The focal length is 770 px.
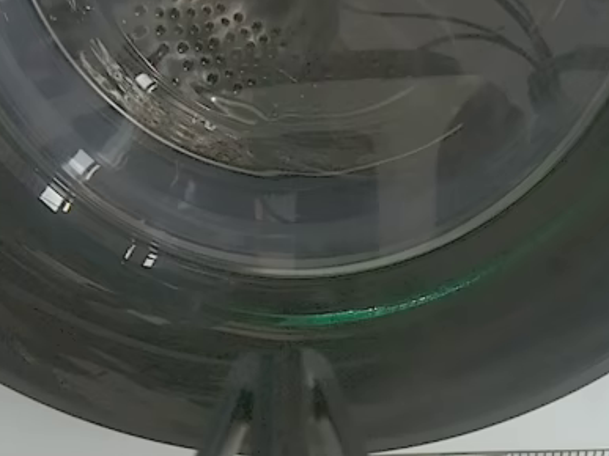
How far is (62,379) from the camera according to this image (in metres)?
0.40

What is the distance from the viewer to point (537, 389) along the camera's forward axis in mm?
389

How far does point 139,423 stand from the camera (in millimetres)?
402

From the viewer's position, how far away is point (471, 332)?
0.40 meters

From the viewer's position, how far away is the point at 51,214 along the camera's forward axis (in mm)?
397
